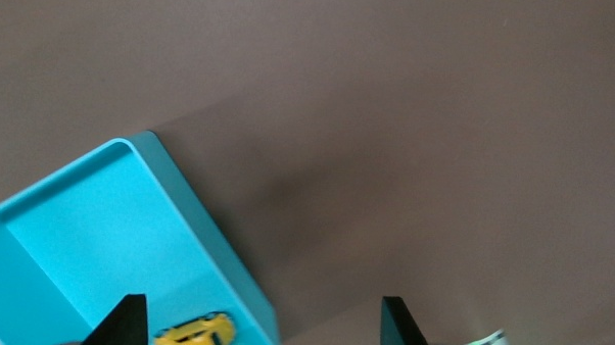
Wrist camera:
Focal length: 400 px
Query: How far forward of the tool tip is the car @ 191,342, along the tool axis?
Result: Around 31.9 cm
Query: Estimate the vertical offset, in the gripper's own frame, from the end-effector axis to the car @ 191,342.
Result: 20.7 cm down
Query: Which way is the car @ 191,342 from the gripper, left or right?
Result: Left
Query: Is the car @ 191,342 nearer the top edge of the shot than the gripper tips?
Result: No
